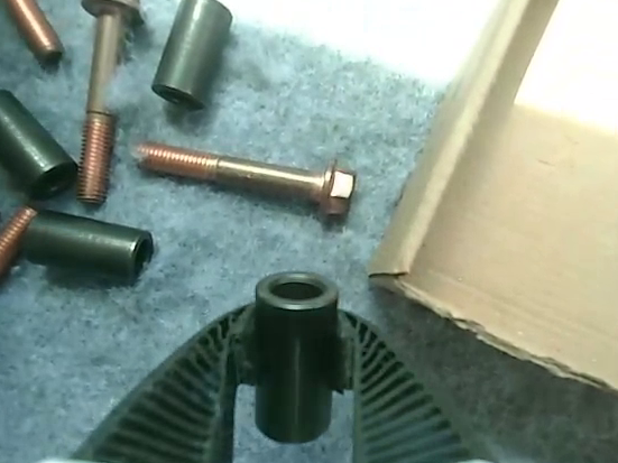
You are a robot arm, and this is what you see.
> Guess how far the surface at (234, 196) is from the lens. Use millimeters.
174
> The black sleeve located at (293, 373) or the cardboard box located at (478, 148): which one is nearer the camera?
black sleeve
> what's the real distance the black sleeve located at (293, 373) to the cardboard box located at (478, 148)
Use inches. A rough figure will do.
4
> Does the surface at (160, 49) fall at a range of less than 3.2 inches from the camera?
no
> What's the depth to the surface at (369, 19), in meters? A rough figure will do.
0.18
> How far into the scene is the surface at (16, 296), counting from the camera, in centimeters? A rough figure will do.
17
